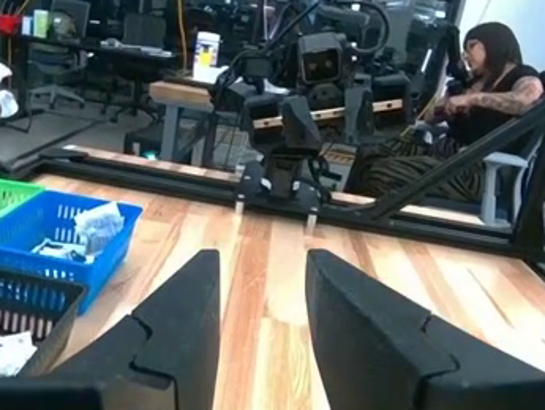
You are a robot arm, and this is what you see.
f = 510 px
what's the real distance pixel x=283, y=331 to pixel x=144, y=68
Measure in cm.
Answer: 383
How much farther from the camera is pixel x=283, y=331 than pixel x=13, y=360? Measure in cm.
Answer: 13
How far is pixel x=517, y=18 from pixel x=21, y=303? Measure in cm.
Answer: 433
Depth estimate for pixel x=21, y=303, please. Measure in cm.
Answer: 38
What's the camera depth reading for pixel x=144, y=68? Measure in cm.
Answer: 396
Based on this photo, what's the distance between pixel x=19, y=22 and pixel x=38, y=59? Measure in cm.
Answer: 53
What is the depth value of pixel x=517, y=18? Measure in cm.
Answer: 393
